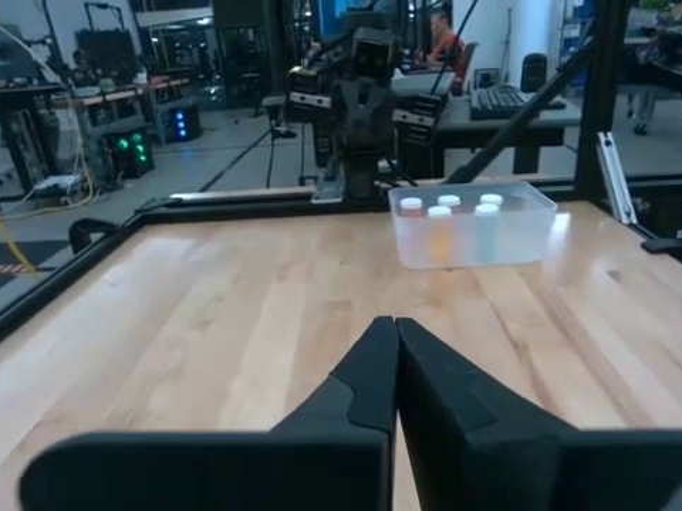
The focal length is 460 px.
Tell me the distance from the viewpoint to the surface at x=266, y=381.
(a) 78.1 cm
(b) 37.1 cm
b
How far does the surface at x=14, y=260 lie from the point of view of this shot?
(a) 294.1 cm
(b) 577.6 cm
a
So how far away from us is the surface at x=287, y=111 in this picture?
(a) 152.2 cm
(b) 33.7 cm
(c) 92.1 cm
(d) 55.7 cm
d
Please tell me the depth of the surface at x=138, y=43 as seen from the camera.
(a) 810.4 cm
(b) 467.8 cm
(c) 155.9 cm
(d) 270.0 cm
b
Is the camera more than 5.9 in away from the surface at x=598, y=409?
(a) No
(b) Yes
b
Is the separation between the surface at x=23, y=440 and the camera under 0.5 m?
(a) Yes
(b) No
a
